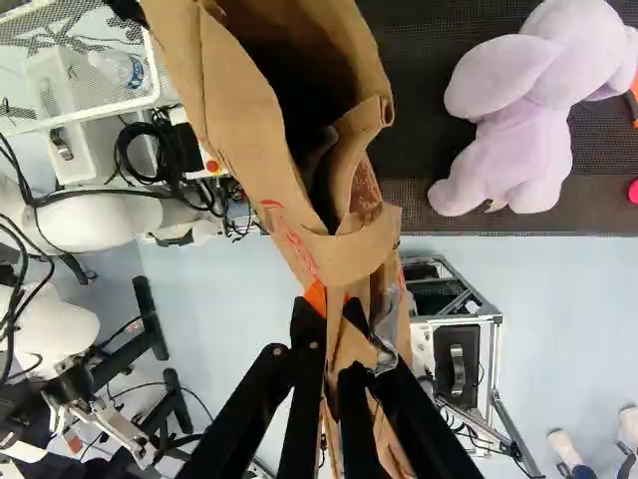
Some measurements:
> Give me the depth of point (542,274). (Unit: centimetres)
Its depth is about 105.1 cm.
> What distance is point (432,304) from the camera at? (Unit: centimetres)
It's roughly 83.3 cm from the lens.
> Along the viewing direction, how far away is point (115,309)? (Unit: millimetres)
Point (115,309) sits about 1594 mm away.
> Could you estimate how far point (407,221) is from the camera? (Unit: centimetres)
Roughly 49.1 cm.
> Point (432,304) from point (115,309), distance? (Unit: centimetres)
It's about 197.9 cm.
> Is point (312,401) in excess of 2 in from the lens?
yes
